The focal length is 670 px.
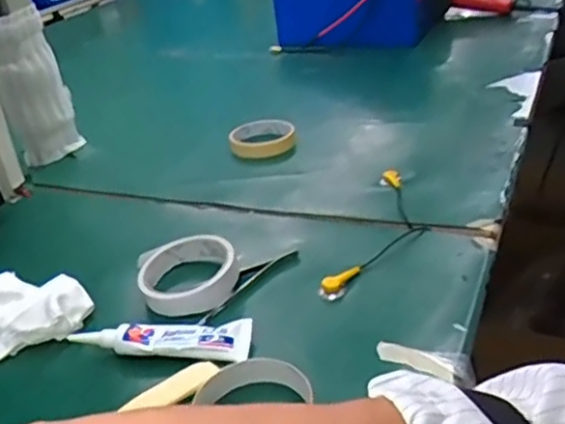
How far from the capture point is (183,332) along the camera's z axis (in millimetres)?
536

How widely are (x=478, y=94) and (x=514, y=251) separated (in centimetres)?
40.7

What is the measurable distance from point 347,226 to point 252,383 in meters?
0.216

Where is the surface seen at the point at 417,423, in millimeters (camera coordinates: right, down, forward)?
(41, 64, 202)

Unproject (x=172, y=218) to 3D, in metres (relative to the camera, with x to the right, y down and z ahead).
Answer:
(-0.117, 0.007, 0.710)

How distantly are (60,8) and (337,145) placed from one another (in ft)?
5.446

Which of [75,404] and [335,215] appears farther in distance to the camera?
[335,215]

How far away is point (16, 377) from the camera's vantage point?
1.789 ft

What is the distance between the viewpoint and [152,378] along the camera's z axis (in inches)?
20.48

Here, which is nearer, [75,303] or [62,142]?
[75,303]

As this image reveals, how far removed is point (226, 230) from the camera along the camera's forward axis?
0.682m

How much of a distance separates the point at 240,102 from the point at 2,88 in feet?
2.701

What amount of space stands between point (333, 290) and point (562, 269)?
790mm

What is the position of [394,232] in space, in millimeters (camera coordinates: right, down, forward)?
(107, 19, 636)

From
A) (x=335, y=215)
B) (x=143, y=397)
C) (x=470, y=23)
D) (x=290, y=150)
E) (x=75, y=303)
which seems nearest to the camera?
(x=143, y=397)

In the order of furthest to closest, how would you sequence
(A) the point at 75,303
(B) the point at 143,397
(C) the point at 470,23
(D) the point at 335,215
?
(C) the point at 470,23 → (D) the point at 335,215 → (A) the point at 75,303 → (B) the point at 143,397

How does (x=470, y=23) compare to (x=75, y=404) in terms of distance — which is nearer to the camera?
(x=75, y=404)

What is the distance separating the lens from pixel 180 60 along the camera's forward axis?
1.721m

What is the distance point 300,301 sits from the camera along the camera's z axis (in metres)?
0.586

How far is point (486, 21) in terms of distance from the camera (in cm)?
123.8

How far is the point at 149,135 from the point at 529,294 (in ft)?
3.716

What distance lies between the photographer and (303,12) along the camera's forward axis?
1.154 meters

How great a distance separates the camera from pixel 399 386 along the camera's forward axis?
0.226 meters
